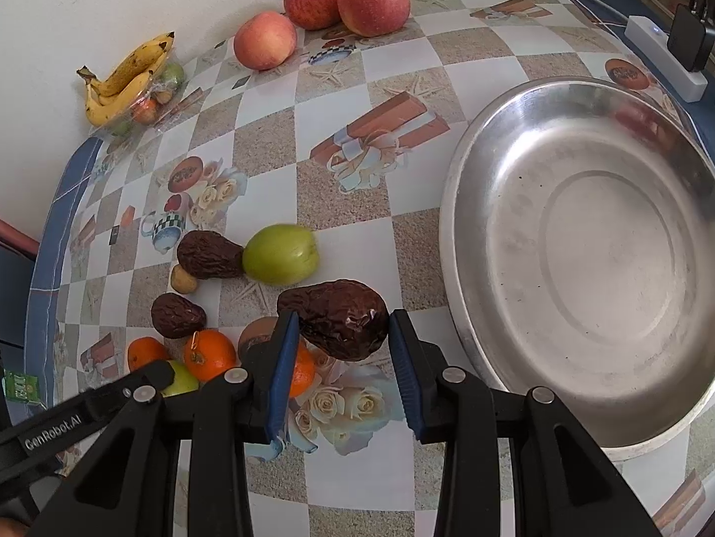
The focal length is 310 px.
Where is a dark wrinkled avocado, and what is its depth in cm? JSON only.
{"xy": [336, 320], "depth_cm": 11.3}
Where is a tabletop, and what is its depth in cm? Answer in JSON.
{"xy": [267, 136], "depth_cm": 25.6}
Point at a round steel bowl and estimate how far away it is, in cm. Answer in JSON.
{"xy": [592, 266], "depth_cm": 13.6}
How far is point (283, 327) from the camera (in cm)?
10.0
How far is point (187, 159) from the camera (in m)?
0.29
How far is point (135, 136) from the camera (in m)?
0.39
